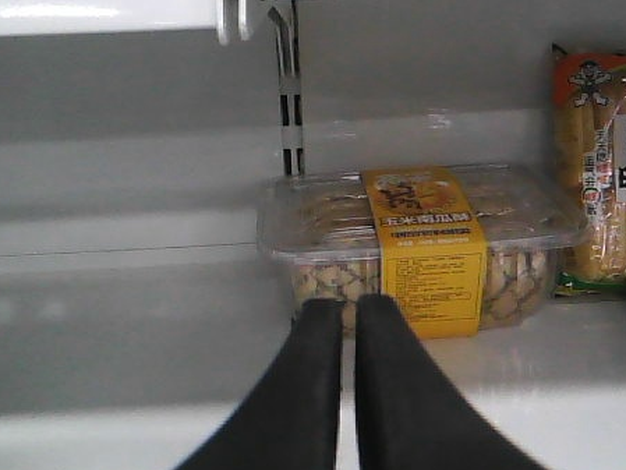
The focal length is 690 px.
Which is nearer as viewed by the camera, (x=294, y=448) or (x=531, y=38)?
(x=294, y=448)

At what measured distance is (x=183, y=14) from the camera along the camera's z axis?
0.216 metres

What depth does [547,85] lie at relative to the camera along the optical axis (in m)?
0.578

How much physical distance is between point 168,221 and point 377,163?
0.651ft

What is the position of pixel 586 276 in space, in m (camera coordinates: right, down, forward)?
(0.220, 0.034, 0.553)

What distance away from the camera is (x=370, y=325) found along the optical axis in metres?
0.103

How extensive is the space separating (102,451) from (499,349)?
0.901 feet

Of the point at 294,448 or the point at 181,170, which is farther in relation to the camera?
the point at 181,170

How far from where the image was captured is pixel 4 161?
616 mm

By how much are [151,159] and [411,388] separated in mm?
555

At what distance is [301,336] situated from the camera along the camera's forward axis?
100 mm

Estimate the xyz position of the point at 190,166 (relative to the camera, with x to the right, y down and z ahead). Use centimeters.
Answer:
(-10.9, -6.1, 61.6)

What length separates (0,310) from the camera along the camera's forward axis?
61.0 centimetres

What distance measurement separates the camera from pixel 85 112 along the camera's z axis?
59.6 centimetres

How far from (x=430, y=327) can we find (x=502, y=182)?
0.144m

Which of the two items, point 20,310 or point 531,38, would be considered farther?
point 20,310

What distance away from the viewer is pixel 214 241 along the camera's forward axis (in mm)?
648

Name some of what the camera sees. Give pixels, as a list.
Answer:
- clear snack tub [421,241]
